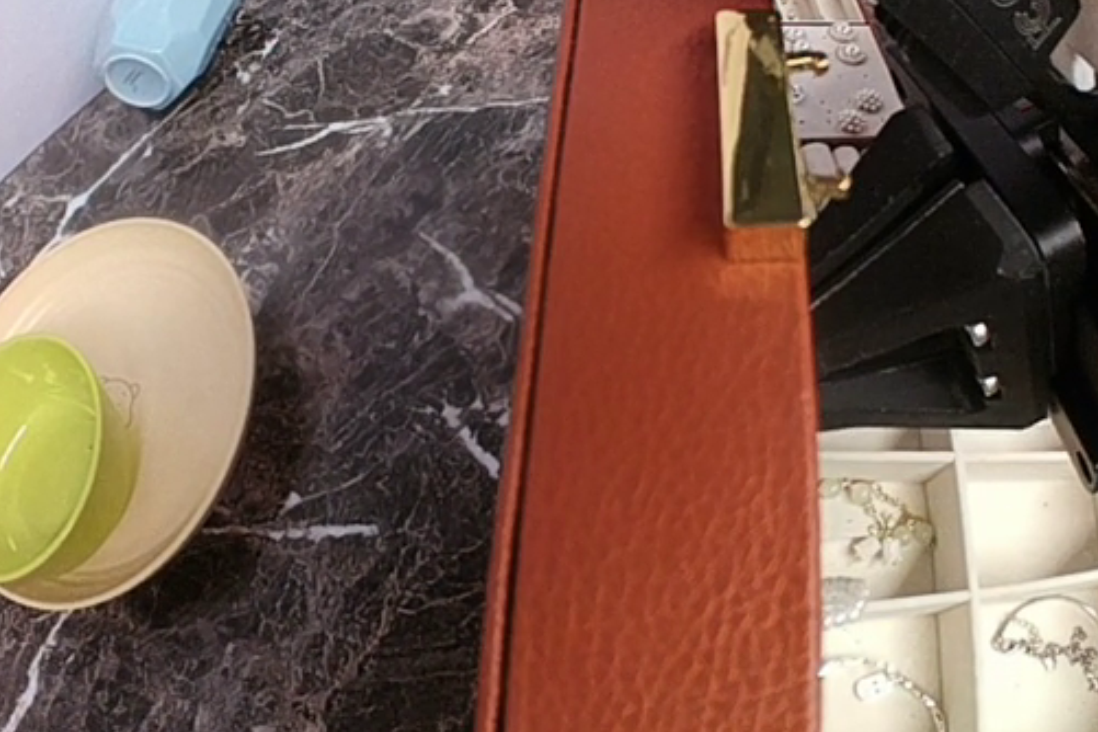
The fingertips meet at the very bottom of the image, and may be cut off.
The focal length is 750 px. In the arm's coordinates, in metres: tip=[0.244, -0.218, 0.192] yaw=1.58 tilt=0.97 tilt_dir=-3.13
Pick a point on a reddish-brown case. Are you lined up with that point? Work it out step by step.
Reddish-brown case: pixel (647, 682)
Where the gripper would land if it went straight down: (635, 699)
Offset right in the picture ≈ 0.001 m
Offset up in the picture ≈ 0.000 m
Picture right, in the arm's axes = (cos(yaw), sin(yaw)) = (cos(1.58), sin(1.58)) = (-0.009, 1.000)
Picture up, in the arm's axes = (-sin(yaw), cos(yaw)) = (-1.000, -0.009)
Move = offset right × picture right + offset up × picture up = 0.001 × (-0.009, 1.000) + 0.000 × (-1.000, -0.009) = (0.000, 0.001) m
Target = tip + move = (0.244, -0.218) + (0.000, 0.001) = (0.244, -0.217) m
Distance to move = √(0.000² + 0.001²) = 0.001 m
Lined up (within 0.02 m)? 0.001 < 0.02, so yes
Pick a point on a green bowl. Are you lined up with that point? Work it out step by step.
Green bowl: pixel (33, 445)
Where the gripper would land if it went straight down: (635, 699)
Offset right in the picture ≈ -0.283 m
Offset up in the picture ≈ 0.087 m
Picture right, in the arm's axes = (cos(yaw), sin(yaw)) = (cos(1.58), sin(1.58)) = (-0.009, 1.000)
Picture up, in the arm's axes = (-sin(yaw), cos(yaw)) = (-1.000, -0.009)
Move = offset right × picture right + offset up × picture up = -0.283 × (-0.009, 1.000) + 0.087 × (-1.000, -0.009) = (-0.084, -0.284) m
Target = tip + move = (0.244, -0.218) + (-0.084, -0.284) = (0.160, -0.502) m
Distance to move = √((-0.084)² + (-0.284)²) = 0.296 m
Lined up (within 0.02 m)? 0.296 ≥ 0.02, so no
